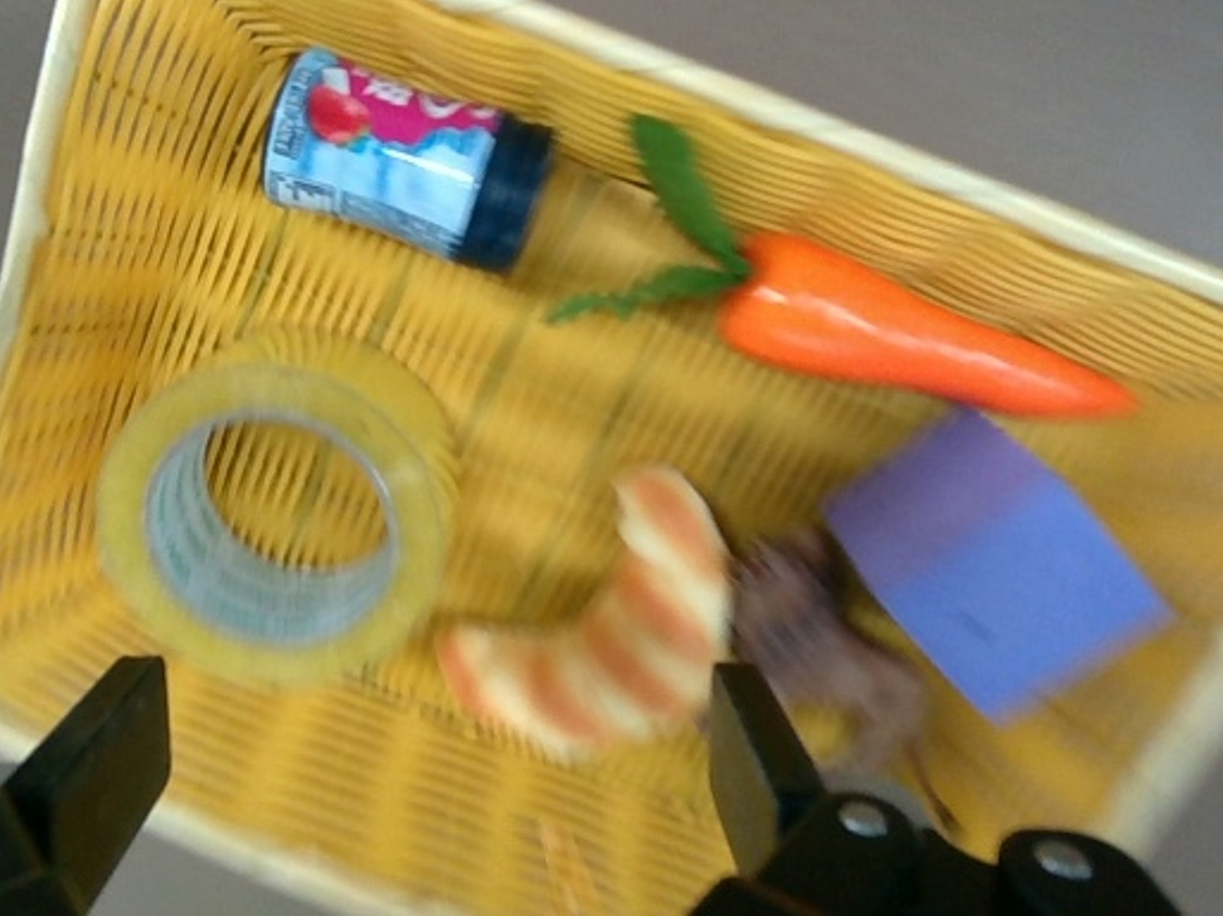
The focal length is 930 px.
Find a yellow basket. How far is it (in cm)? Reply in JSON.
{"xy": [351, 790], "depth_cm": 33.4}
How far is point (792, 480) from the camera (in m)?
0.330
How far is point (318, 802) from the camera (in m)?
0.328
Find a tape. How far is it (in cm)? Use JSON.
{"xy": [246, 616], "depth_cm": 31.5}
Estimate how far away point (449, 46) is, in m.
0.254
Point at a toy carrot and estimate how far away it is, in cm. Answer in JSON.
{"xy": [814, 313], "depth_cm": 27.7}
